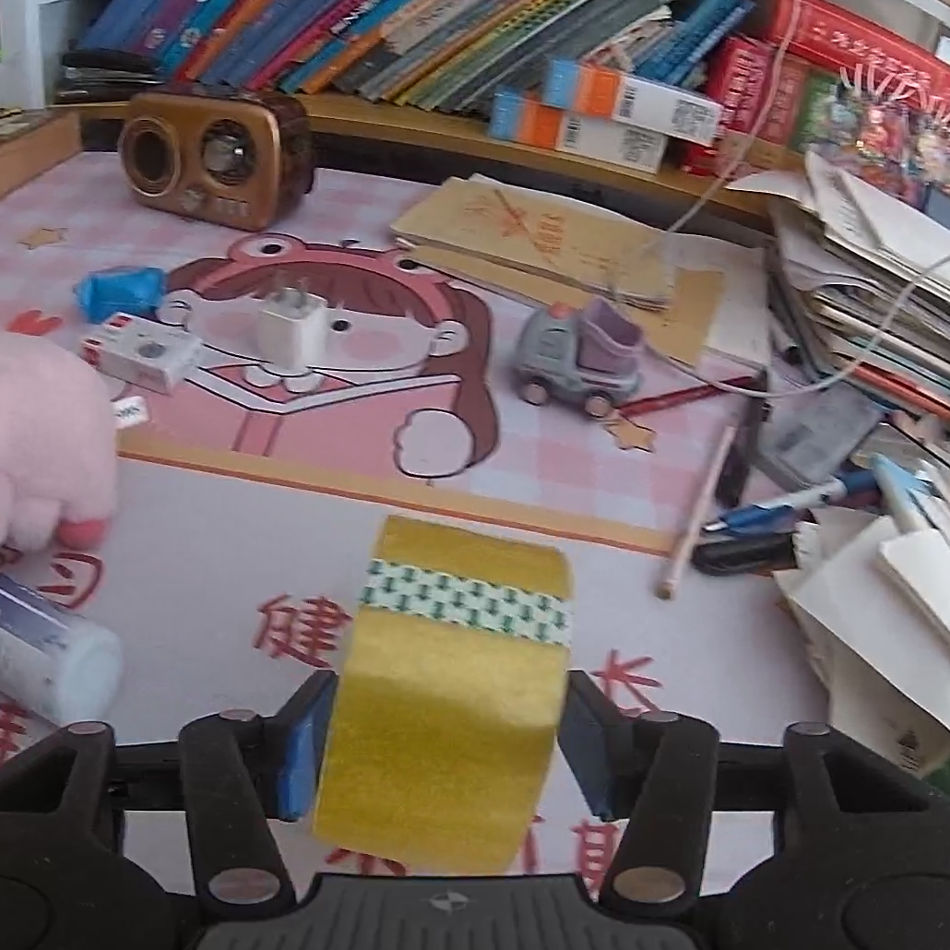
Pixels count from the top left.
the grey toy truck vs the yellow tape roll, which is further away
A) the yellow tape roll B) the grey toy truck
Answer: B
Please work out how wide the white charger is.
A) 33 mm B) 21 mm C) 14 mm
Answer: A
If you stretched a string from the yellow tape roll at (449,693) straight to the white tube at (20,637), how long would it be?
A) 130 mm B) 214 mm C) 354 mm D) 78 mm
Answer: A
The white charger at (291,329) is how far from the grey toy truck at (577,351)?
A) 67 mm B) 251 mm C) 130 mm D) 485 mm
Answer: C
